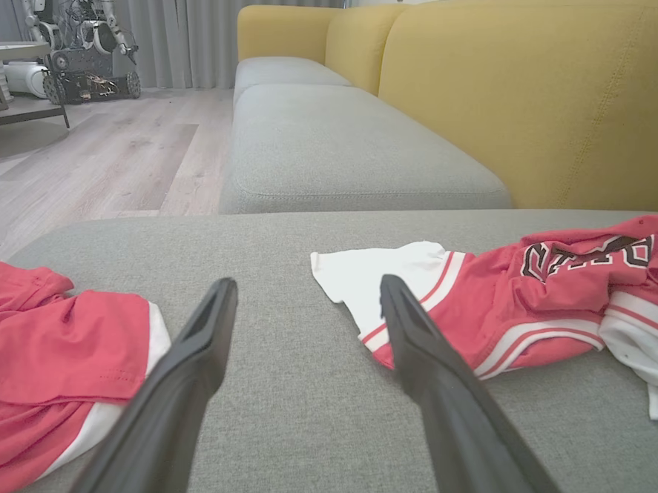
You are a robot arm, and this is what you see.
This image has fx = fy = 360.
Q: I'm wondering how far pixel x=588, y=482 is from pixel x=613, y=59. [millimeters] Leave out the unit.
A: 648
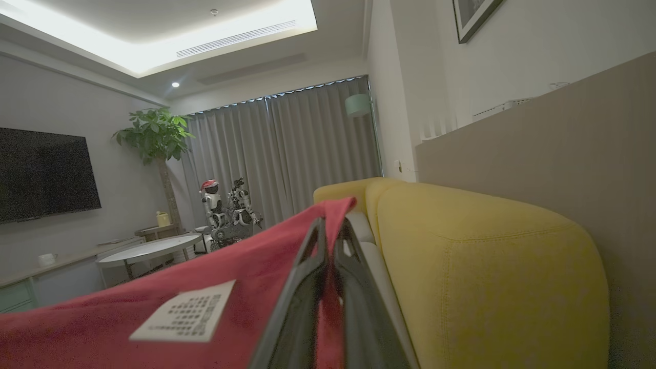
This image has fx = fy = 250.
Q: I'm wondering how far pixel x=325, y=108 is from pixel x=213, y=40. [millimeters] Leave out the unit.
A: 1598
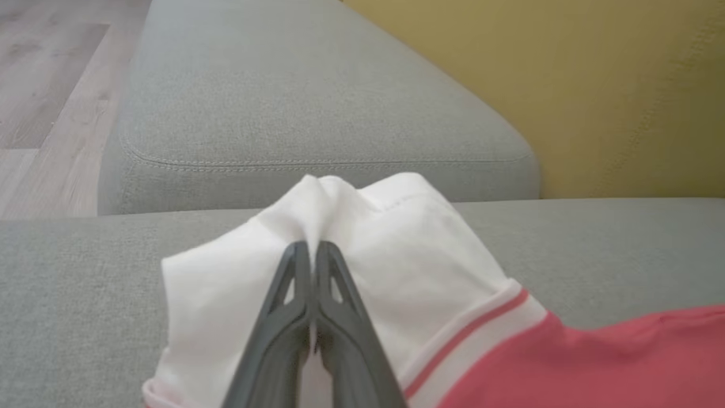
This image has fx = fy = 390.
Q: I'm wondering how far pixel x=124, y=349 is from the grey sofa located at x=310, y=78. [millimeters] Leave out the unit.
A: 431
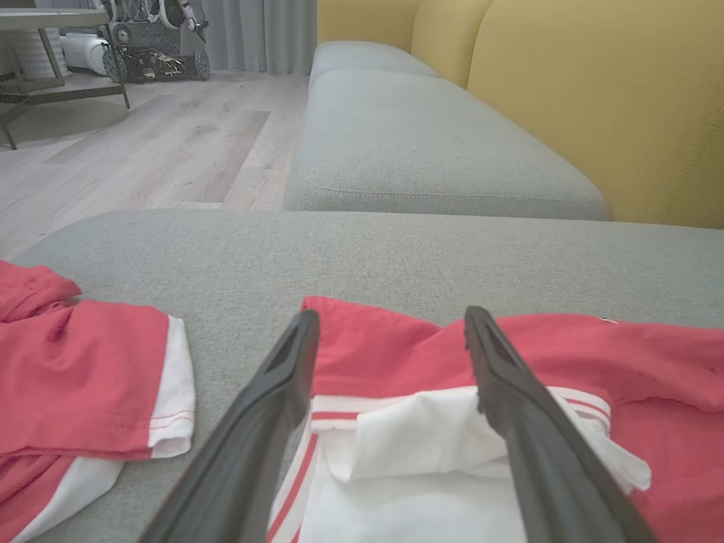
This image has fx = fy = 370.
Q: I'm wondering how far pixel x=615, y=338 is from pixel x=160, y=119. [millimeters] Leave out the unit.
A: 2264
